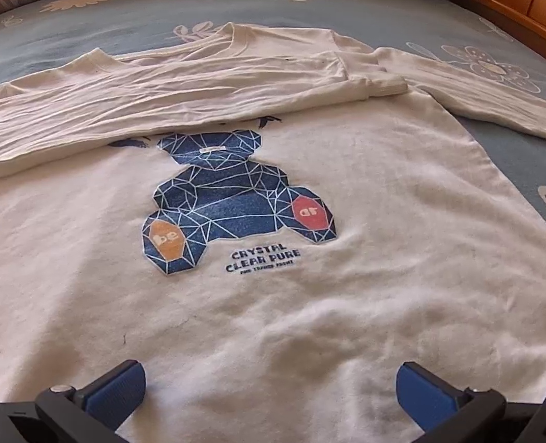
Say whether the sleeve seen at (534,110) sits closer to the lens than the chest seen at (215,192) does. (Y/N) N
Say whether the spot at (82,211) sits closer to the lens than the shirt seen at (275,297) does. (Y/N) N
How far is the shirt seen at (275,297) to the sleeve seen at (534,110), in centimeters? around 42.8 cm
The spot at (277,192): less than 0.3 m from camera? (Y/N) Y
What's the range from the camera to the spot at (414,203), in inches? around 9.2 in
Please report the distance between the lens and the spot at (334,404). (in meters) around 0.142 m
